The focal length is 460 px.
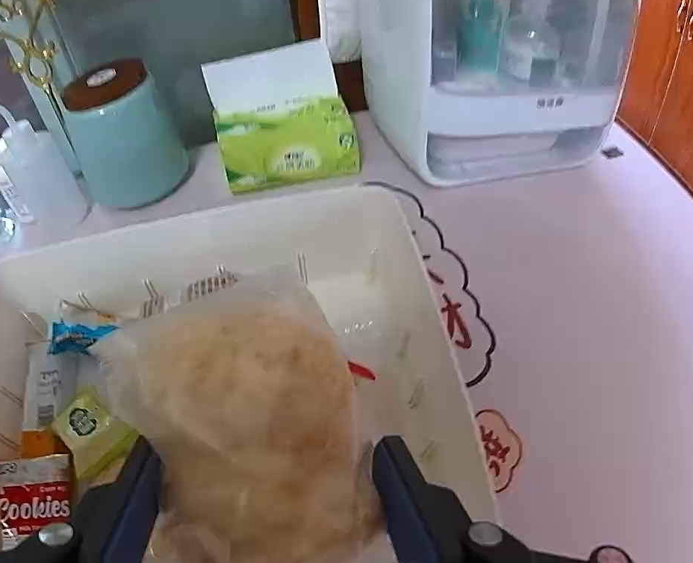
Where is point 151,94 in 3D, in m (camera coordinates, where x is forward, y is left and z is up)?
(0.369, 0.172, 0.178)

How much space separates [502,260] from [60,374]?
366mm

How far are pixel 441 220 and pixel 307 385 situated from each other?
0.324m

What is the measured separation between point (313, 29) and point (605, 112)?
31.9 centimetres

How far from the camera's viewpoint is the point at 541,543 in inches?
9.14

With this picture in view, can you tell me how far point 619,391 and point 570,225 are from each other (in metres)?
0.171

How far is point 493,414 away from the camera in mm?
289

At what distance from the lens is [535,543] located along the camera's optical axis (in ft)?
0.762

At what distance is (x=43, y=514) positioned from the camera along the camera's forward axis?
20.8 centimetres

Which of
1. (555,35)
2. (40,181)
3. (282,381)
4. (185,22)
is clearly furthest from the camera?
(185,22)

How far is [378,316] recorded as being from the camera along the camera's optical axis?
1.095 feet

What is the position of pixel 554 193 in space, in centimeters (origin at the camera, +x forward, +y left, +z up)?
(43.3, -21.7, 9.4)

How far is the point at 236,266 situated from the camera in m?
0.328

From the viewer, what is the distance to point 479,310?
1.126 ft

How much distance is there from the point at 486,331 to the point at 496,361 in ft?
0.087

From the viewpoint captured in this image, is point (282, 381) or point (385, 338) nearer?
point (282, 381)

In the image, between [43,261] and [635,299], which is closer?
[43,261]

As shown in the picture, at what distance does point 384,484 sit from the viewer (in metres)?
0.100

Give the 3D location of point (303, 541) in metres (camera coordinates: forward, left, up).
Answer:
(0.098, 0.009, -0.063)

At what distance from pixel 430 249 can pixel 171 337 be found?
0.300 m

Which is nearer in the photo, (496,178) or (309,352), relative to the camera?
(309,352)

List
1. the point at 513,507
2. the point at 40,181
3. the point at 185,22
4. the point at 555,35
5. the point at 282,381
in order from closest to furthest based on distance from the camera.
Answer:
the point at 282,381 < the point at 513,507 < the point at 555,35 < the point at 40,181 < the point at 185,22

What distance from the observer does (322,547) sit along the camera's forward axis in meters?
0.100
